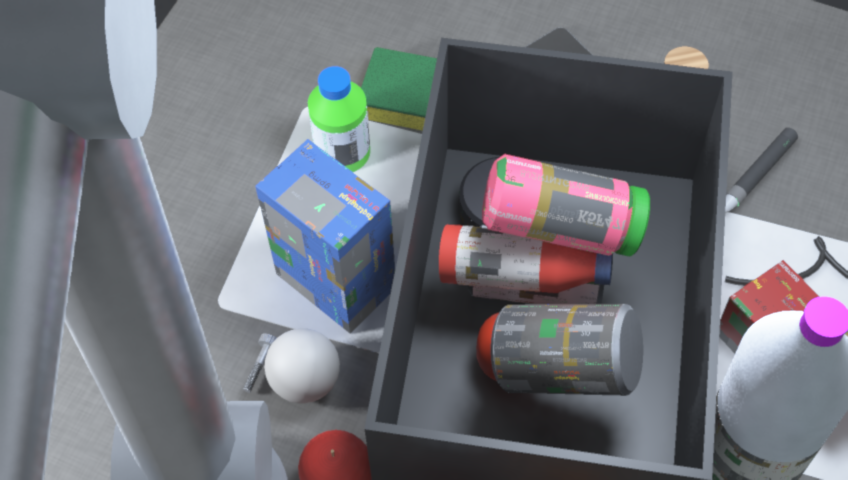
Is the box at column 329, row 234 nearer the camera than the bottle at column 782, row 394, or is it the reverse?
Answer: The bottle
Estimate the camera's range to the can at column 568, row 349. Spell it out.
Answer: One hundred two centimetres
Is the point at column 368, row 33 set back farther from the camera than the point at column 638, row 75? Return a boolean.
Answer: True
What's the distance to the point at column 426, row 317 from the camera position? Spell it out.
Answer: One hundred twenty centimetres
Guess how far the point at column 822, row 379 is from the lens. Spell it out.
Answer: Eighty-eight centimetres
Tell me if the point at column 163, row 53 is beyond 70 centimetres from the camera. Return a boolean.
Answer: True
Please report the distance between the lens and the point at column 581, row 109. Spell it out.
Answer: One hundred twenty centimetres
